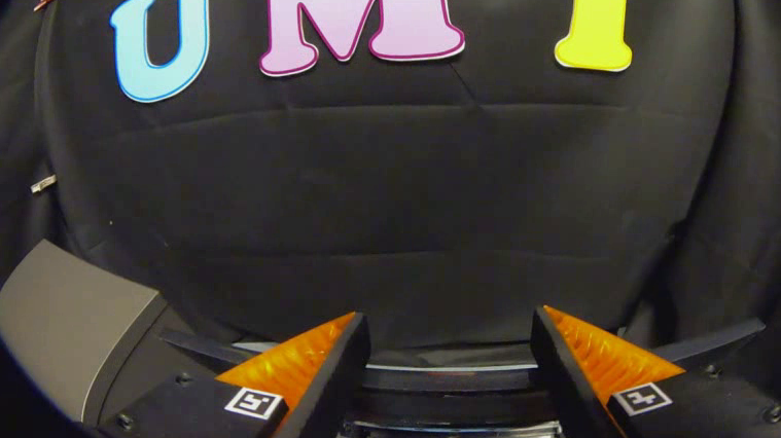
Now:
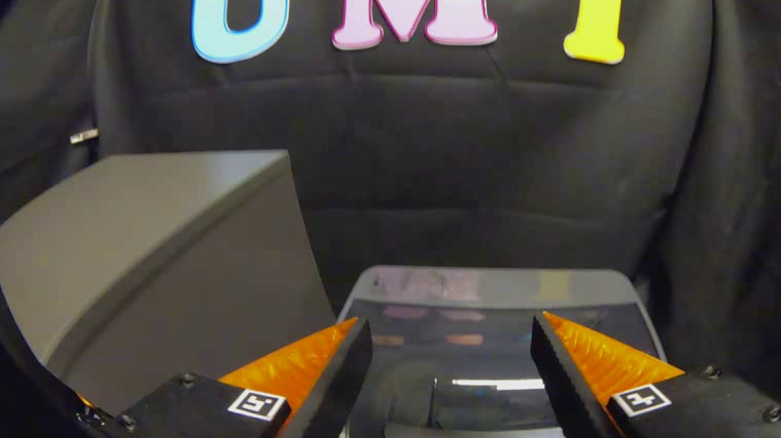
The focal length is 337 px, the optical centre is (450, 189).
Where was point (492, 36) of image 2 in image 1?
[458, 47]
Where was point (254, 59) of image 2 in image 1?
[179, 96]
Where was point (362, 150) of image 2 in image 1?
[312, 198]
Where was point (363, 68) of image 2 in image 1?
[300, 100]
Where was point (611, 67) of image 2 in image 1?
[616, 77]
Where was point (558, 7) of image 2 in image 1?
[545, 2]
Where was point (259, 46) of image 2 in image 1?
[183, 81]
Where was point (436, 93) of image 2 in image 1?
[391, 125]
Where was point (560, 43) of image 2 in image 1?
[549, 50]
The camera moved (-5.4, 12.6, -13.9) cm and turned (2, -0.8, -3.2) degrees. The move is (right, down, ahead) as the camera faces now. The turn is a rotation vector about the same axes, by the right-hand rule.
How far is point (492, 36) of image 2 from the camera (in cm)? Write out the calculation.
Match in image 1: (458, 47)
Lens distortion: too large to triangulate
Depth by eye ≈ 64.0 cm
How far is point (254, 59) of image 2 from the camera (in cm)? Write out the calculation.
Match in image 1: (179, 96)
Lens distortion: too large to triangulate
Depth by eye ≈ 64.2 cm
